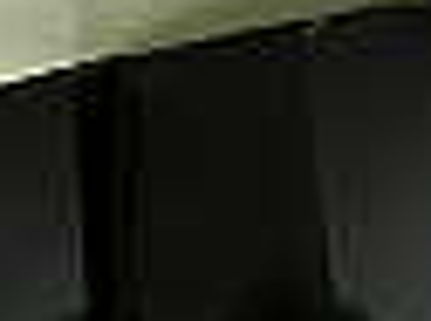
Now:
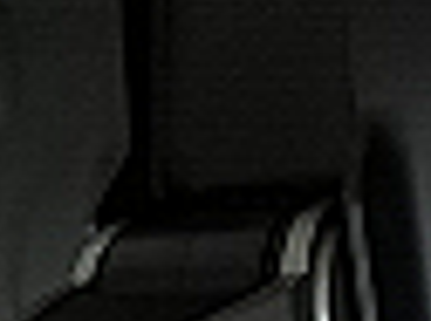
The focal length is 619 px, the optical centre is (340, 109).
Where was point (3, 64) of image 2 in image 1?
out of view
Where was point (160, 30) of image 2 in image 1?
[123, 178]
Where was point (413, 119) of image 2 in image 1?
[395, 319]
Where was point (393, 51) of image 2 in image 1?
[372, 239]
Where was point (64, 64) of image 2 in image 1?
[18, 219]
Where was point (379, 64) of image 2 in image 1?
[357, 254]
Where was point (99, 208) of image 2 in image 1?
out of view
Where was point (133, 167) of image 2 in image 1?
out of view
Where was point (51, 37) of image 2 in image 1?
[4, 187]
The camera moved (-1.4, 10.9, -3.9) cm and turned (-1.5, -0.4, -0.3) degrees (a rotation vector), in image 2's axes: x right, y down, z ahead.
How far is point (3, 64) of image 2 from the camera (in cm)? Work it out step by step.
In image 1: out of view, so can't triangulate
Depth ~ 54.4 cm
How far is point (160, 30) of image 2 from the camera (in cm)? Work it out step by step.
In image 1: (123, 178)
Lens distortion: small
Without the rotation = (123, 178) rotated by (1.5, 0.4, 0.3) degrees = (128, 160)
Shift in y = 160 - 30 = 130 px
Pixels from centre = 160 - 109 = 51 px
Depth = (focal length * move down - pixels from centre * move ahead) / shift = (619 * 10.9 - 51 * (-3.9)) / 130 = (6747.1 - (-198.9)) / 130 = 6946 / 130 = 53.4 cm
